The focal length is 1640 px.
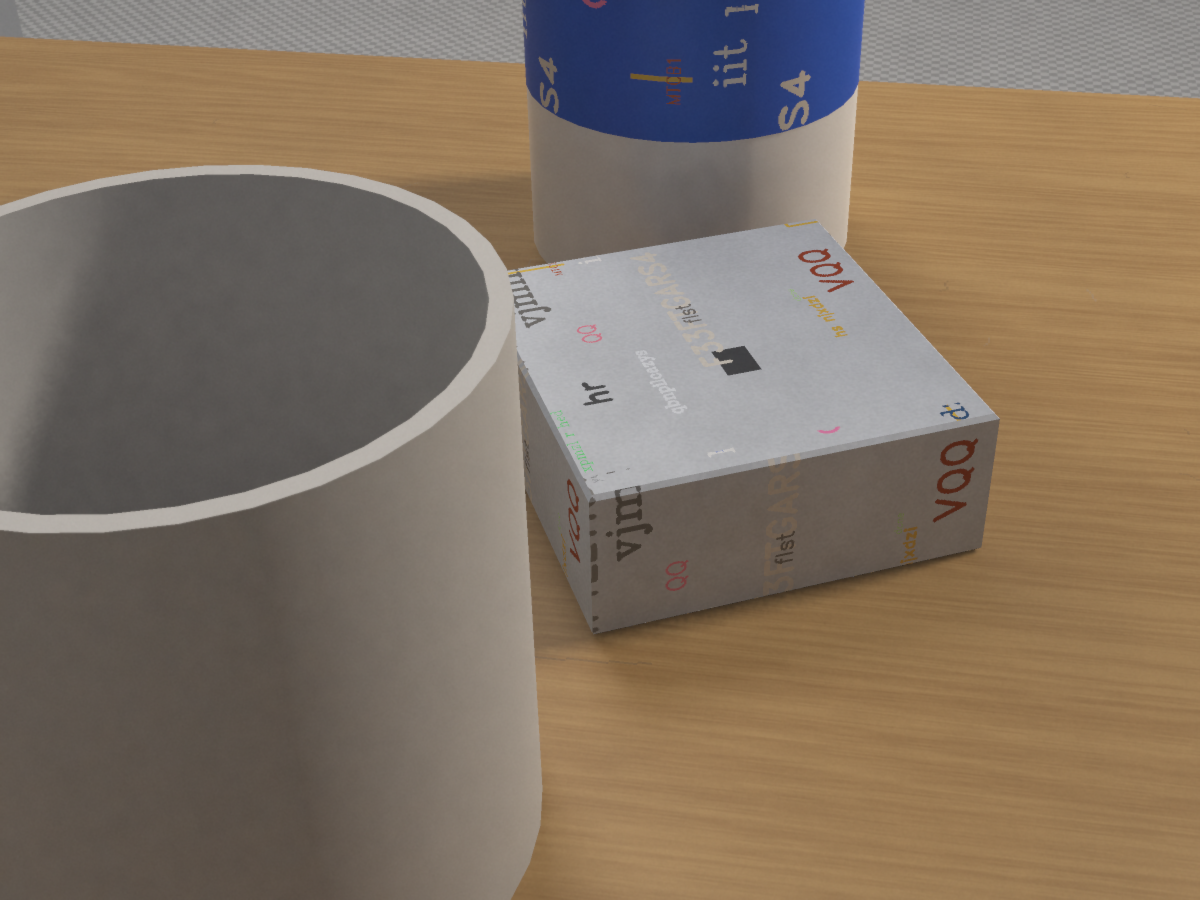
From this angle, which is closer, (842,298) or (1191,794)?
(1191,794)

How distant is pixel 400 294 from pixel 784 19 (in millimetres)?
137

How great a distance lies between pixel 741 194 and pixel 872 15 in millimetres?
2149

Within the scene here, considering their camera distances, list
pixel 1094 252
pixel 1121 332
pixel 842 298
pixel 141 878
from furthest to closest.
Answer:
pixel 1094 252, pixel 1121 332, pixel 842 298, pixel 141 878

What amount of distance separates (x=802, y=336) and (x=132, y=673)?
6.26 inches

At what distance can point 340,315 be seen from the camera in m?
0.242

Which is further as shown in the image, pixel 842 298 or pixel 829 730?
pixel 842 298

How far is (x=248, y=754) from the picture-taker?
0.186 metres

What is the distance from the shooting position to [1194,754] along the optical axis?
25.4 centimetres

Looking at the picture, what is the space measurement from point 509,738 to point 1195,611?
0.130m

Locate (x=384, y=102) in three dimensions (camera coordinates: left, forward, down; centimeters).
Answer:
(6.1, 46.6, -9.9)

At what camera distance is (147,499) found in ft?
0.848

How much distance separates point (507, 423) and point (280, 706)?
43 millimetres

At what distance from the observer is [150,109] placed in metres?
0.466

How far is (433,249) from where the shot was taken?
8.76 inches

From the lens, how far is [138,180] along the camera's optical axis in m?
0.231

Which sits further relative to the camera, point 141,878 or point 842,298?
point 842,298

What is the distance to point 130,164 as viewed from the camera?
0.436m

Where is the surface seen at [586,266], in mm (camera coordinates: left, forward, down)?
(3, 325, -36)

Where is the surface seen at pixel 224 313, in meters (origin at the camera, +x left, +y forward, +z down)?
(0.056, 0.245, -0.020)

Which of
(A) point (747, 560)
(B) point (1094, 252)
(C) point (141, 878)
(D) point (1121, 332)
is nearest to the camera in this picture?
(C) point (141, 878)

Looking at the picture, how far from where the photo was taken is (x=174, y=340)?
24.6cm

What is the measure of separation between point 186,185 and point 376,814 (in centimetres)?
9.3
